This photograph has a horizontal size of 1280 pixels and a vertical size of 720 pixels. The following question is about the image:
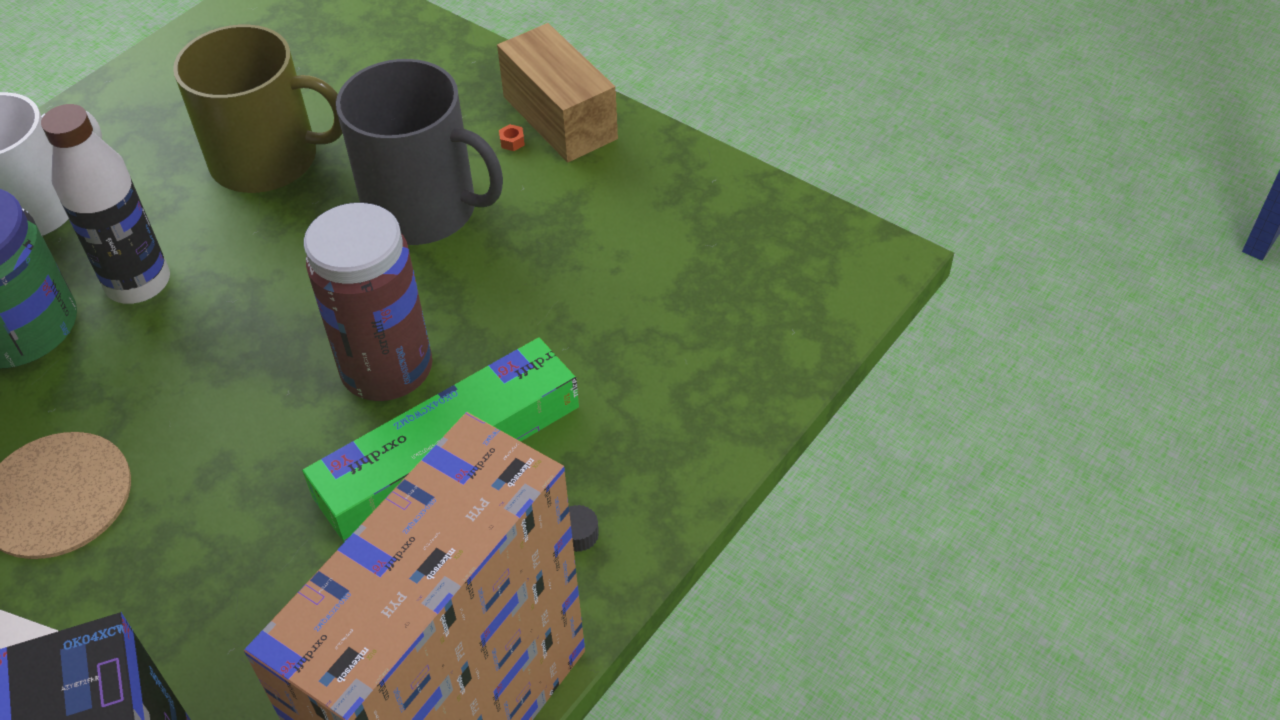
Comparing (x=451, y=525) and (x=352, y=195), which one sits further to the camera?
(x=352, y=195)

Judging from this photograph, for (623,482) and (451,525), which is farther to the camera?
(623,482)

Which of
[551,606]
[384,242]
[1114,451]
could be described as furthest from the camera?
[1114,451]

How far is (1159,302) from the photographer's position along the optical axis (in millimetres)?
1969

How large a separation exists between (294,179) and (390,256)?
282 mm

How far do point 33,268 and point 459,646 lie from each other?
0.479 meters

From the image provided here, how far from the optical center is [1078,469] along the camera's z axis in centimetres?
178.8

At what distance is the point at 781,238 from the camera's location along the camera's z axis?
1.053 m

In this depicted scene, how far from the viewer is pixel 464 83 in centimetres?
118.0

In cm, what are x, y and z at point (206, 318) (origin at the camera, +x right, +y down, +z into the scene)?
(-32.3, -3.1, 101.4)

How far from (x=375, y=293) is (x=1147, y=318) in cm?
140.1

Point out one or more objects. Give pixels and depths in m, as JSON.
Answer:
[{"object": "bottle", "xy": [104, 208], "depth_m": 0.953}, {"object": "mug", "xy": [256, 120], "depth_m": 1.046}]

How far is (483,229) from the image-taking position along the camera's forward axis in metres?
1.067

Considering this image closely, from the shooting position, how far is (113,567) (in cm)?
88.0

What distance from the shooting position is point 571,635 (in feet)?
2.625

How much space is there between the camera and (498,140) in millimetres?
1132

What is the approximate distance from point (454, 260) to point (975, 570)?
0.922 m

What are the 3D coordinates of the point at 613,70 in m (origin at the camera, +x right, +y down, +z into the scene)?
(-0.045, -0.495, 2.328)
